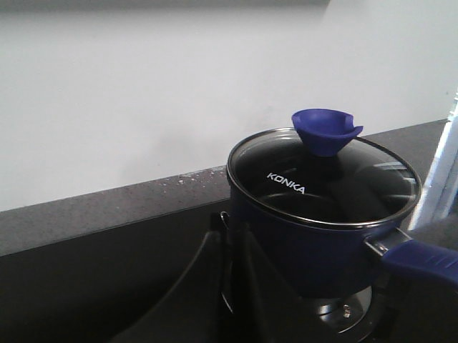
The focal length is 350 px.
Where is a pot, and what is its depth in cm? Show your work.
Pixel: (323, 196)
Endpoints: (231, 211), (419, 194)
Size in the image = √((419 - 231)² + (211 - 194)²) = 189 px
True size ≈ 15.8 cm
Distance from the camera = focal length × true size / size in the image = 350 × 15.8 / 189 = 29.3 cm
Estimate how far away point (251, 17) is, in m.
0.524
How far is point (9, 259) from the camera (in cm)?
41.0
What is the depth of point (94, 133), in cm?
49.6
